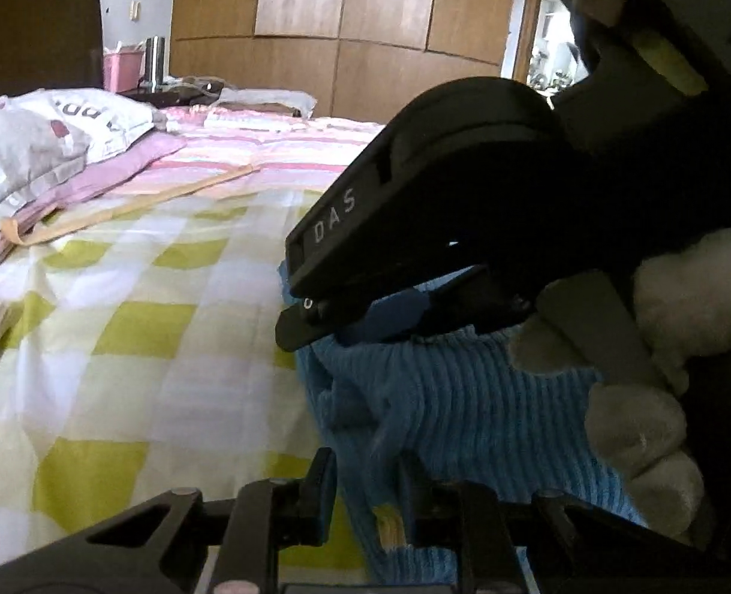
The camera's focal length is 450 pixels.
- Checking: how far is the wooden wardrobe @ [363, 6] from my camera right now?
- Looks like 1.842 metres.
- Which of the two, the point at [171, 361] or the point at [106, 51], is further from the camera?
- The point at [106, 51], it's more distant.
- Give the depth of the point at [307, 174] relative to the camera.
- Looks like 0.654 metres.
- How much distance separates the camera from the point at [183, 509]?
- That's 0.078 metres.
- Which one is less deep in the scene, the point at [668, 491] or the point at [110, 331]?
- The point at [668, 491] is closer.
